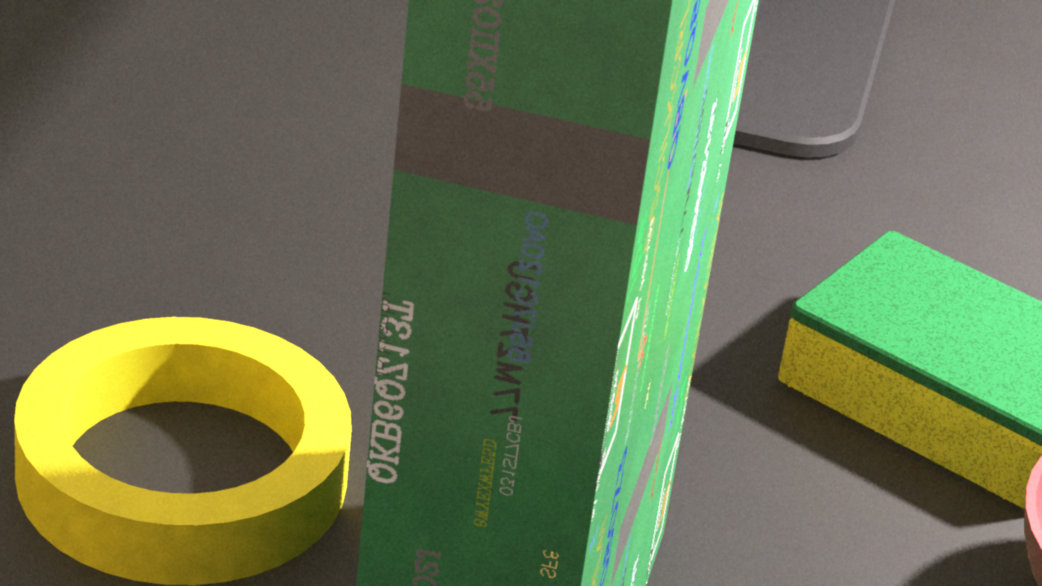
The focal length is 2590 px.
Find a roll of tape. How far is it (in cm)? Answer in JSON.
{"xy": [181, 522], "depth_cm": 77.7}
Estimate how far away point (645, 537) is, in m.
0.765
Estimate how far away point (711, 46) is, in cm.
61.7
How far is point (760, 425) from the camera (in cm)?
88.4
